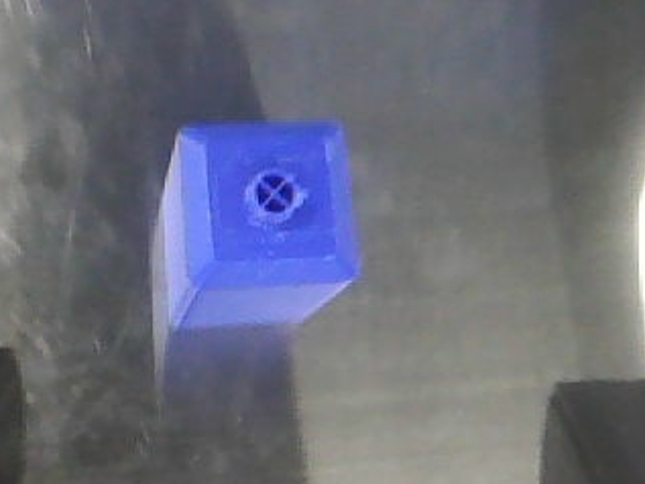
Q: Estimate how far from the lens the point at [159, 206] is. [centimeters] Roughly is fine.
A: 33cm
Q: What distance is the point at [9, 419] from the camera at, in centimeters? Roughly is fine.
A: 11cm
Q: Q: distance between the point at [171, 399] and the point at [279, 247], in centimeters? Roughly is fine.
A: 8cm
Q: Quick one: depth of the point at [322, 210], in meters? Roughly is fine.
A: 0.26m
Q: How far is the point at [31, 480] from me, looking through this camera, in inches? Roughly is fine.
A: 12in
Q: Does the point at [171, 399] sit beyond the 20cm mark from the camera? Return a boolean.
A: true
